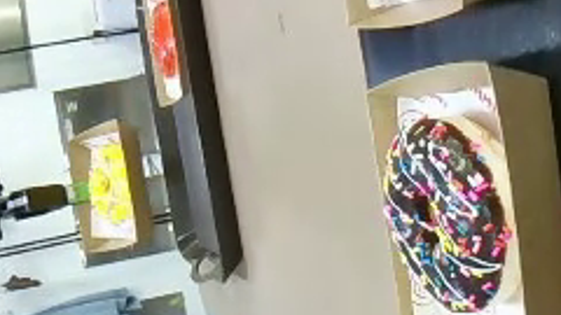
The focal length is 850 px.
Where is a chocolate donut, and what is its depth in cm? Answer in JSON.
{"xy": [447, 220], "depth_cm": 37.8}
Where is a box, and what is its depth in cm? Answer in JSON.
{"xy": [524, 120], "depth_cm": 33.3}
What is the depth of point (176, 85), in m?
0.942
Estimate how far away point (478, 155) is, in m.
0.347
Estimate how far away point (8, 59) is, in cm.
414.2
